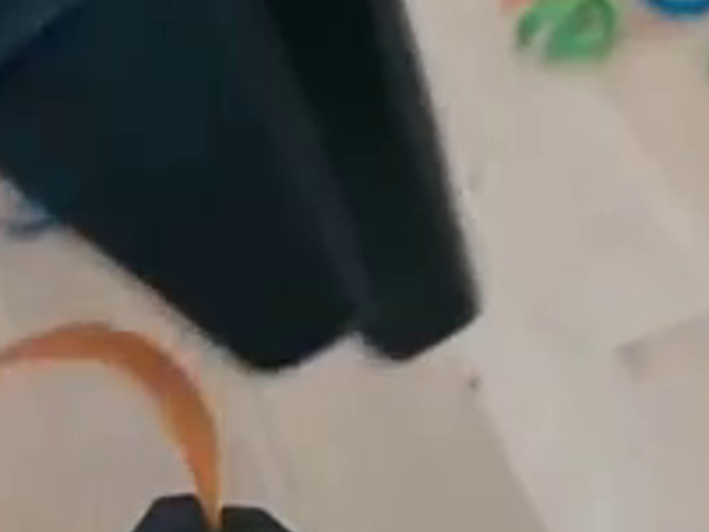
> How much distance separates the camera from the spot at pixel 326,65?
12.2 centimetres.
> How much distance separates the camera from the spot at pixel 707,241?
41.4 centimetres.
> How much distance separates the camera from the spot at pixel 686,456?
37.0 centimetres.
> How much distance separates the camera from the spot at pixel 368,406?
38.7 centimetres.
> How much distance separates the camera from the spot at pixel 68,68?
9.5 centimetres.
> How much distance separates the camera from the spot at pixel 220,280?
9.6 centimetres.
